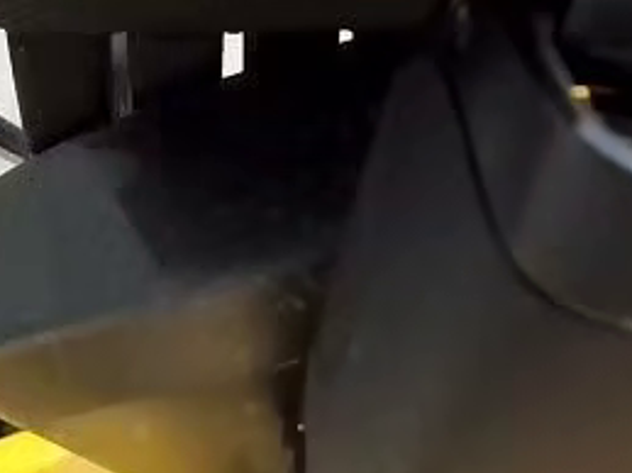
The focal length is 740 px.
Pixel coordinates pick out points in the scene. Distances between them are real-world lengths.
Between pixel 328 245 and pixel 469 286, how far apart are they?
17 mm

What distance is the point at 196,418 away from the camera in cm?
9.7

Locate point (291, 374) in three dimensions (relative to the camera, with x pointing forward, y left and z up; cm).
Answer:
(9.0, 0.3, -1.6)

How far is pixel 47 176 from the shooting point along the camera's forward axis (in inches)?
3.80

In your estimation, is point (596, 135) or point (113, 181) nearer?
point (596, 135)

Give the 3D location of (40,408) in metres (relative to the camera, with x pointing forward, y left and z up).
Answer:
(0.097, 0.037, -0.023)

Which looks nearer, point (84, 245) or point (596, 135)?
point (596, 135)

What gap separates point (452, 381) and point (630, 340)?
0.051 ft

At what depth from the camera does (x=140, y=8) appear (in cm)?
7.3

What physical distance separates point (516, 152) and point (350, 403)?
0.114 ft

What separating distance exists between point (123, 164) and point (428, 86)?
0.043m

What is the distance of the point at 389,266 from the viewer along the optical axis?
73 mm

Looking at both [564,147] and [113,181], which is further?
[113,181]

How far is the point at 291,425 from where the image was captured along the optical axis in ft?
0.317

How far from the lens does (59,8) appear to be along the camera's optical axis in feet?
0.242

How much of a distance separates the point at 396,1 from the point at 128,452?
2.83 inches

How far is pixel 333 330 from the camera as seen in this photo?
0.268ft

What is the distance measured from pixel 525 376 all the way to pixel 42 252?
2.34 inches

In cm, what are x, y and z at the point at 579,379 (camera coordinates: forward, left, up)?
(6.9, -2.3, -1.2)

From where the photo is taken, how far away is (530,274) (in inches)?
2.56

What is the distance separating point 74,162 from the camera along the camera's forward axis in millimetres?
95
